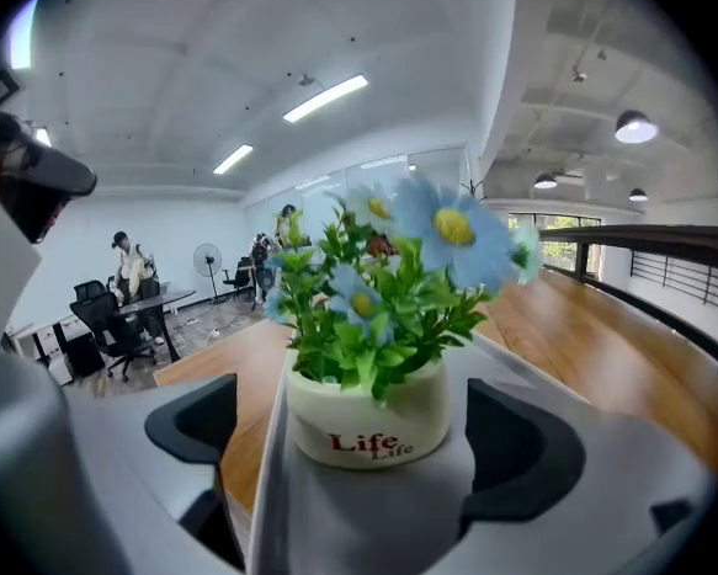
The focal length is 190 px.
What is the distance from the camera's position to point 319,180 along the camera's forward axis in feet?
10.88

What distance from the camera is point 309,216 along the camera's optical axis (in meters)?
3.60

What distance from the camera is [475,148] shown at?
2113 mm

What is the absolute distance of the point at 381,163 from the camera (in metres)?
2.78

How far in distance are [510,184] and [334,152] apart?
15.108ft

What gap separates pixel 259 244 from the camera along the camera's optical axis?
3.11 meters

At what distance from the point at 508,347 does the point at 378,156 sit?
3.38 metres

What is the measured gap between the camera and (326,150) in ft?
10.15

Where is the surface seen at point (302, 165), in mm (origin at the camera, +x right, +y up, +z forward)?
(-1152, 2555, 3404)

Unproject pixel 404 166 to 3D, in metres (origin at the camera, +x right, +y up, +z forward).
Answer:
(0.738, 1.918, 2.656)

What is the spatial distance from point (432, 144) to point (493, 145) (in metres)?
0.92

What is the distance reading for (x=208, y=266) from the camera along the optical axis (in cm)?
364.7

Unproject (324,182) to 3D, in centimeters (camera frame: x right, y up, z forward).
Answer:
(-64.4, 201.5, 328.5)

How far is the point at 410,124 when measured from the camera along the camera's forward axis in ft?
7.82

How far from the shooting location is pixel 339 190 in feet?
10.48
